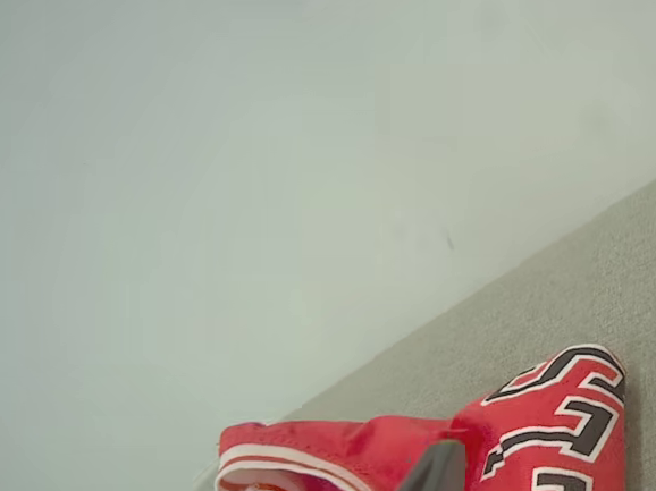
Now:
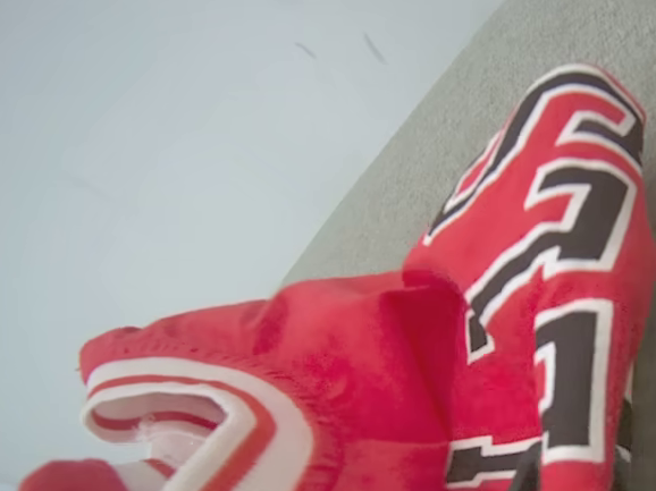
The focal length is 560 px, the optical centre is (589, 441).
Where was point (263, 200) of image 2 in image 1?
[319, 323]
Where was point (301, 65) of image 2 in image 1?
[386, 238]
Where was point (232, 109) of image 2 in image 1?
[320, 255]
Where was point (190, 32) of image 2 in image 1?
[308, 198]
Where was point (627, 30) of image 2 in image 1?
[625, 308]
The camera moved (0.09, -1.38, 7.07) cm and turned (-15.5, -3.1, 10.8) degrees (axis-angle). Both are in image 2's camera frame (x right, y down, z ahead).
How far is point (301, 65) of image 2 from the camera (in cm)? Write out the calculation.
In image 1: (386, 238)
Lens distortion: too large to triangulate
Depth by eye ≈ 40.5 cm
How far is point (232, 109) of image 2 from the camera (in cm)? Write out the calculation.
In image 1: (320, 255)
Lens distortion: too large to triangulate
Depth by eye ≈ 43.4 cm
